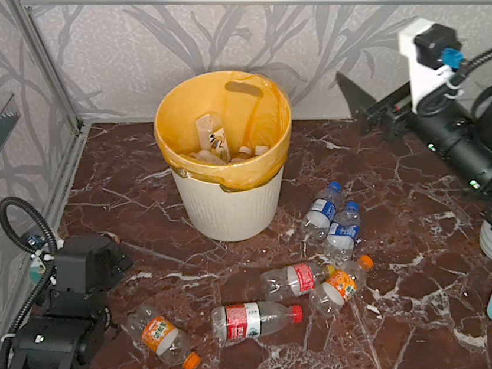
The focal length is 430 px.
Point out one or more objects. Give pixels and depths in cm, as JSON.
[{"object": "blue cap water bottle", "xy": [322, 212], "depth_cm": 97.4}]
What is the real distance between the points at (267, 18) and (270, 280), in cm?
59.8
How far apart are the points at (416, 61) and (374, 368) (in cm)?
63.3
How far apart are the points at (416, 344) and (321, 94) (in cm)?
66.8
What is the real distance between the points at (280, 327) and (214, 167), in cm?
35.6
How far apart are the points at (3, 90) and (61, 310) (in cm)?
63.4
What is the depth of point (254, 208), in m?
0.897
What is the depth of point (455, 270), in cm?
94.4
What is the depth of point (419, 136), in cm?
48.1
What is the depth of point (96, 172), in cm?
111.6
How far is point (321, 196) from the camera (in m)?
1.017
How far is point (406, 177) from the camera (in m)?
1.114
